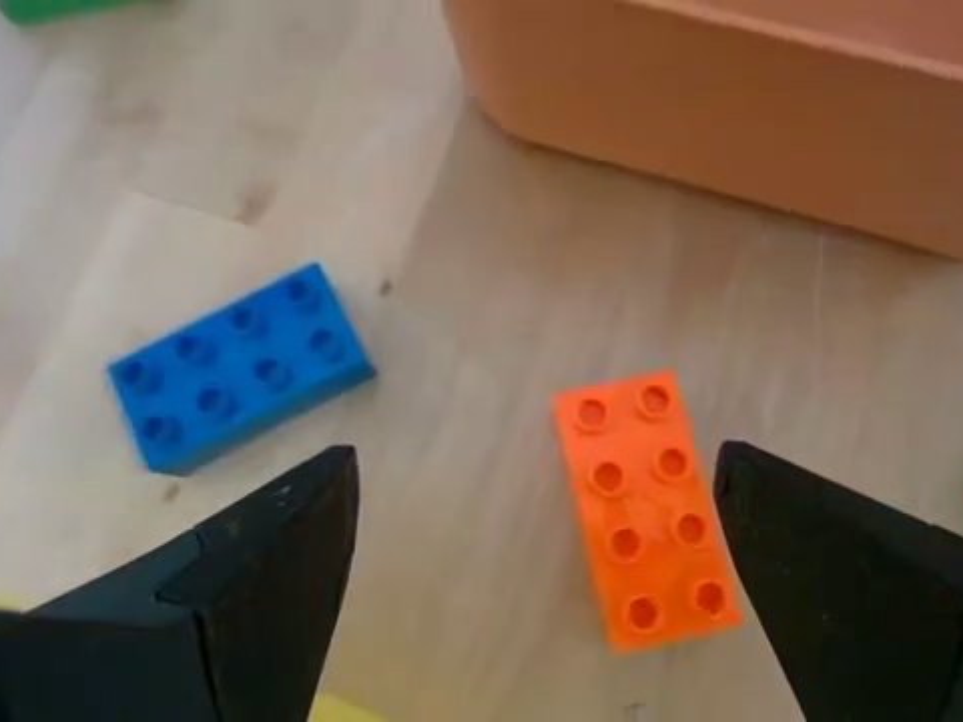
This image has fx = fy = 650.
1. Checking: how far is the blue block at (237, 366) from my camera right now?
Around 6.7 inches.
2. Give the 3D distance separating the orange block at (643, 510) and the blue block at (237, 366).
Around 4.3 inches.
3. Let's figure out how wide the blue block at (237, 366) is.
Around 1.3 inches.
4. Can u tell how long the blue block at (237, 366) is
Around 2.4 inches.
